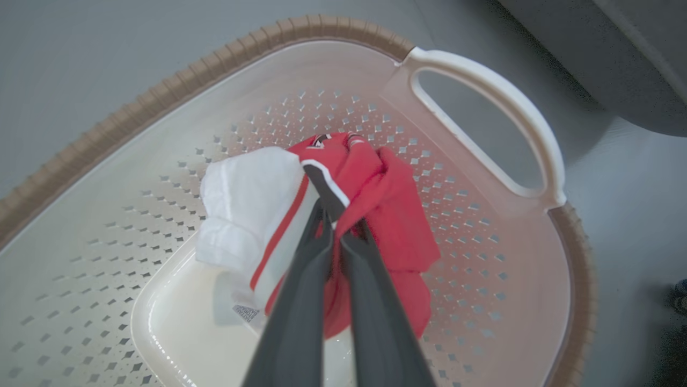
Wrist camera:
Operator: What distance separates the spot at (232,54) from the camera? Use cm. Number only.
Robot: 12.8
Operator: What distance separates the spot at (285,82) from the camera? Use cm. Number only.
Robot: 16.0
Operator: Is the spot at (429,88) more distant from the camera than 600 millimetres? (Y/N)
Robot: N
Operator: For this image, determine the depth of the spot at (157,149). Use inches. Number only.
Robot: 5.4
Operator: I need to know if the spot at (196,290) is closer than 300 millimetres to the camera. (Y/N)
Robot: Y
